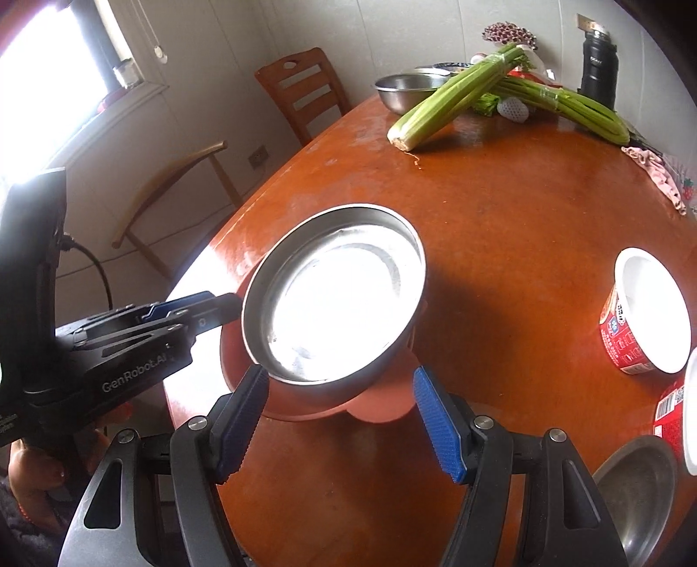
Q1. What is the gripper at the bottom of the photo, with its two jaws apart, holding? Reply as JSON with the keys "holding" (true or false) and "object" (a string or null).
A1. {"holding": false, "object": null}

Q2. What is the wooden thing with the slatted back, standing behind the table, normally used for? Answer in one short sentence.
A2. It is a chair, normally used for sitting on.

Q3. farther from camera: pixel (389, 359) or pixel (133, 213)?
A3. Looks like pixel (133, 213).

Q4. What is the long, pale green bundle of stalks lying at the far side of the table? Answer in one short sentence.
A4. It looks like a bunch of celery.

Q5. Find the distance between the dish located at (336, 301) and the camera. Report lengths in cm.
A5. About 16.8 centimetres from the camera.

